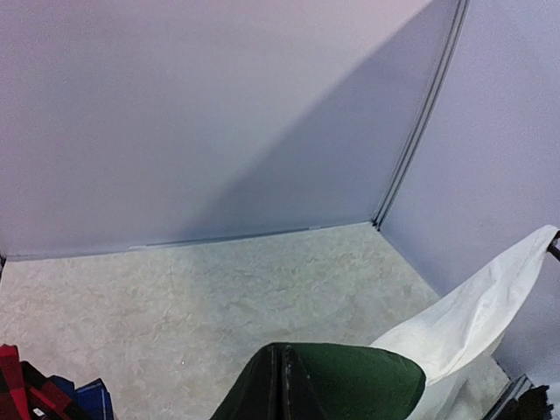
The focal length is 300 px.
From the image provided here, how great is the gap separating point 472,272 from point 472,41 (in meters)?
0.673

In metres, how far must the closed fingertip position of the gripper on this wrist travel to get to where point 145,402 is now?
0.456

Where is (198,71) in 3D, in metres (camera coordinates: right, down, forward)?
(-0.153, -0.257, 0.518)

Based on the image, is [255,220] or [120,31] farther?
[255,220]

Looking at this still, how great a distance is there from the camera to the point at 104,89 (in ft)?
1.501

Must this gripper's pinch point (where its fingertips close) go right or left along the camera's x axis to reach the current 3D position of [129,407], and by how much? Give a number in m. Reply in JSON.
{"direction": "left", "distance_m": 0.242}

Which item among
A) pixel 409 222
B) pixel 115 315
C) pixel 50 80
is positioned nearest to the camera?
pixel 50 80

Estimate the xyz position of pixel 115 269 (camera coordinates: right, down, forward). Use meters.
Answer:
(-0.365, 0.145, 0.595)

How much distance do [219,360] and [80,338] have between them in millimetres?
270

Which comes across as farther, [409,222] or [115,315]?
[409,222]

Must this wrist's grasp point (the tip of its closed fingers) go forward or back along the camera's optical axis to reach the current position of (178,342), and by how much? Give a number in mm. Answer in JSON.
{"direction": "forward", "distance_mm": 406}

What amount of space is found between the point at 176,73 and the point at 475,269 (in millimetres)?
900

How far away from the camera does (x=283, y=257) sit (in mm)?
768

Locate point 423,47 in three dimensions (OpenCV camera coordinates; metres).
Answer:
(0.413, -0.446, 0.694)

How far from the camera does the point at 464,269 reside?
0.752 m

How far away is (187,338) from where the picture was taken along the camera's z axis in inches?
20.23

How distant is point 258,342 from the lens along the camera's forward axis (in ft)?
1.783

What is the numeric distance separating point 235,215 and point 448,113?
0.692 m

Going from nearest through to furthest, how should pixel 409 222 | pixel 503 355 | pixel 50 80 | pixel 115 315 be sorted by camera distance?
pixel 50 80
pixel 115 315
pixel 503 355
pixel 409 222

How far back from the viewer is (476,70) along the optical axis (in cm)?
65.5

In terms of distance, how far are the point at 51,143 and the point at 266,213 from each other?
0.556 metres

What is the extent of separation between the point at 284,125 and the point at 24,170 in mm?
586

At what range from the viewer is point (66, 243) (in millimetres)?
589

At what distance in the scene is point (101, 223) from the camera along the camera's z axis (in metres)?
0.607

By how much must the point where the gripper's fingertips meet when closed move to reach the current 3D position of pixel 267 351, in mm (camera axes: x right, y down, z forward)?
(-4, -7, -6)

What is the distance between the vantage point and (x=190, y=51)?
48.8 cm

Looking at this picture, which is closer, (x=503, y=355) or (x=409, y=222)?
(x=503, y=355)
